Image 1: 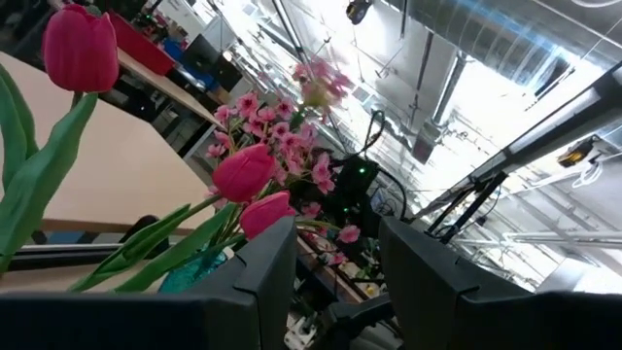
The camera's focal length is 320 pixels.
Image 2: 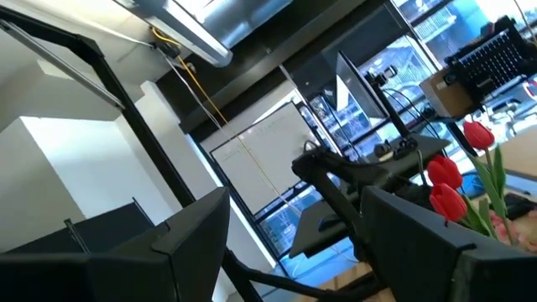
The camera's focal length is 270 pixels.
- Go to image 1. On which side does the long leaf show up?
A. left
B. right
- A
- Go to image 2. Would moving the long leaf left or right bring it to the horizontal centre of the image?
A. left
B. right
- A
